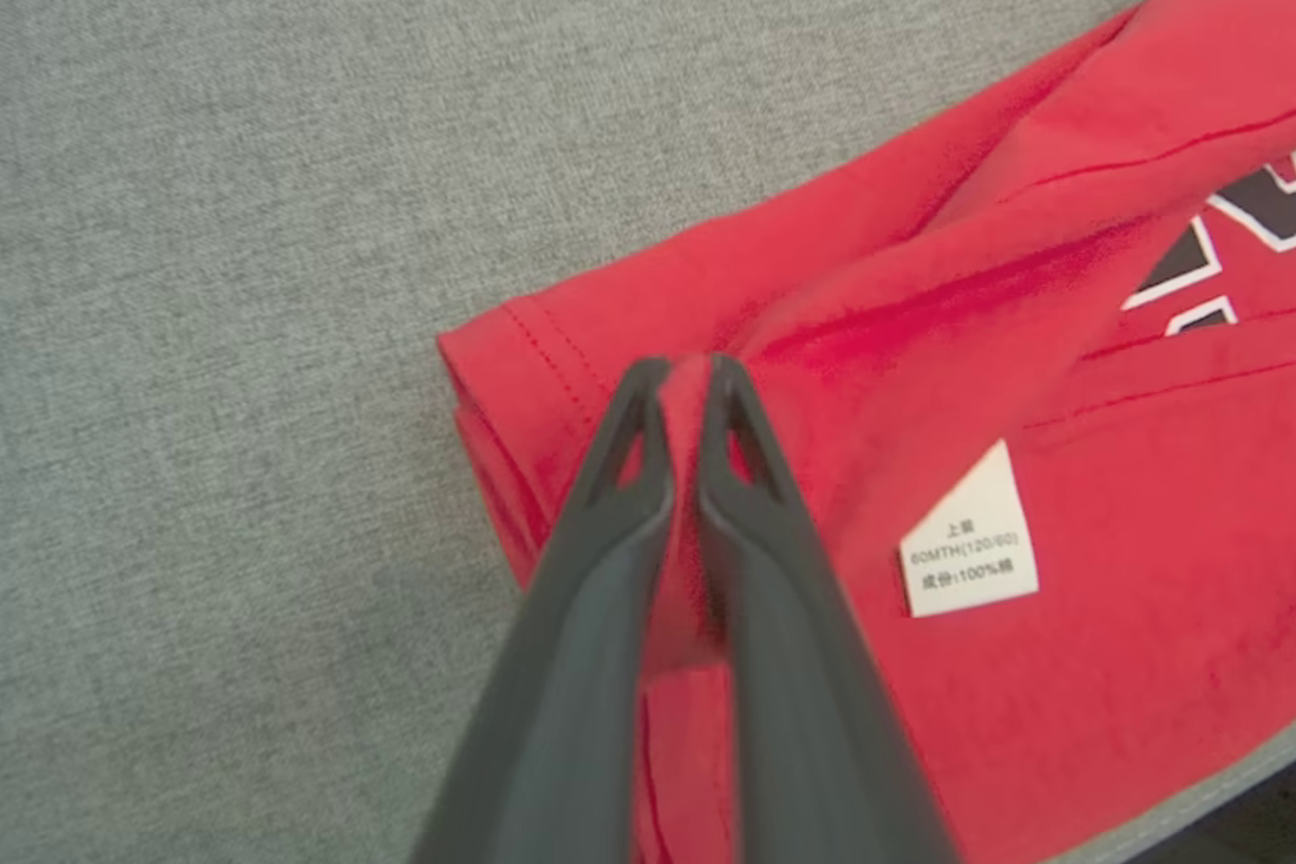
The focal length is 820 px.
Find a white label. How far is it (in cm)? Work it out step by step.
Pixel: (970, 551)
Opposite edges: (902, 543), (1023, 516)
Apparent span = √((1023 - 902)² + (543 - 516)²) = 124 px
True span ≈ 2.6 cm
Depth = focal length × true span / apparent span = 820 × 2.6 / 124 = 17.2 cm
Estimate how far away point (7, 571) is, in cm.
13.9
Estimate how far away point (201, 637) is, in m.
0.144
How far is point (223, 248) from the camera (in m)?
0.153
